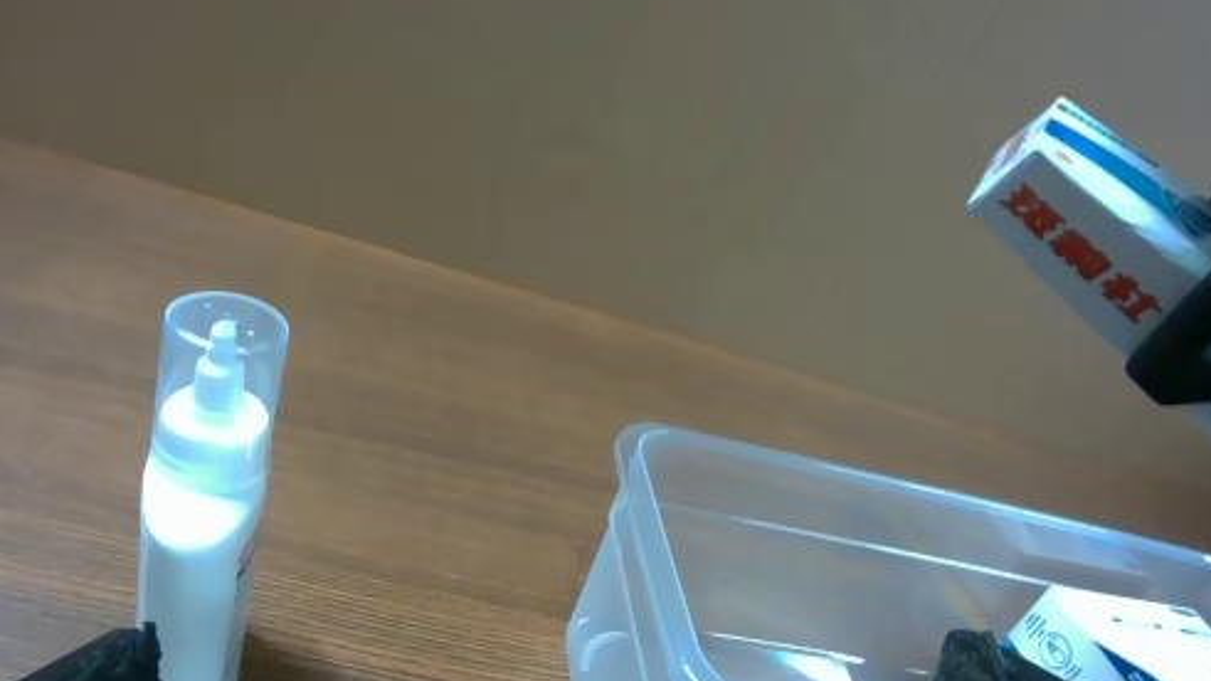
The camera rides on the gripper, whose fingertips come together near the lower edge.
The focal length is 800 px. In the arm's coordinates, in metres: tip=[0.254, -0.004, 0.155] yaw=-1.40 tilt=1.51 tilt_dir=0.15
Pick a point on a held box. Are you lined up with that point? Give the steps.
Held box: at (1096, 213)
Where the gripper would land if it went straight down: below the image
Offset right in the image ≈ 0.122 m
Offset up in the image ≈ 0.124 m
Image right, in the arm's axes = (cos(yaw), sin(yaw)) = (cos(-1.40), sin(-1.40)) = (0.170, -0.985)
Image up, in the arm's axes = (-sin(yaw), cos(yaw)) = (0.985, 0.170)
Move = offset right × image right + offset up × image up = 0.122 × (0.170, -0.985) + 0.124 × (0.985, 0.170) = (0.143, -0.099) m
Goal = tip + move = (0.254, -0.004) + (0.143, -0.099) = (0.397, -0.103) m
Length of the move = √(0.143² + (-0.099)²) = 0.174 m
Lined up (within 0.02 m)? 0.174 ≥ 0.02, so no
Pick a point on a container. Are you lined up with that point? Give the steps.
Container: at (751, 608)
Where the gripper would land if it went straight down: below the image
Offset right in the image ≈ 0.143 m
Offset up in the image ≈ 0.193 m
Image right, in the arm's axes = (cos(yaw), sin(yaw)) = (cos(-1.40), sin(-1.40)) = (0.170, -0.985)
Image up, in the arm's axes = (-sin(yaw), cos(yaw)) = (0.985, 0.170)
Move = offset right × image right + offset up × image up = 0.143 × (0.170, -0.985) + 0.193 × (0.985, 0.170) = (0.214, -0.108) m
Goal = tip + move = (0.254, -0.004) + (0.214, -0.108) = (0.468, -0.112) m
Length of the move = √(0.214² + (-0.108)²) = 0.240 m
Lined up (within 0.02 m)? 0.240 ≥ 0.02, so no
